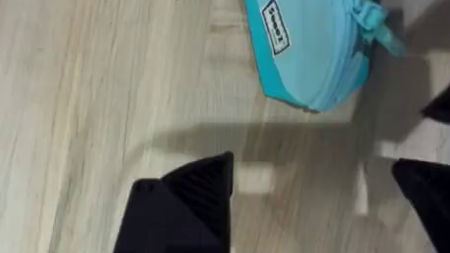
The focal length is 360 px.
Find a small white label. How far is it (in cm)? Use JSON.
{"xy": [272, 18], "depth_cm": 23.1}
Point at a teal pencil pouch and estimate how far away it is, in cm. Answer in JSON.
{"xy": [316, 16], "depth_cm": 19.5}
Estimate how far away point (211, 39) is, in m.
0.275
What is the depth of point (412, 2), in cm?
26.2
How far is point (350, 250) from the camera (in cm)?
26.4
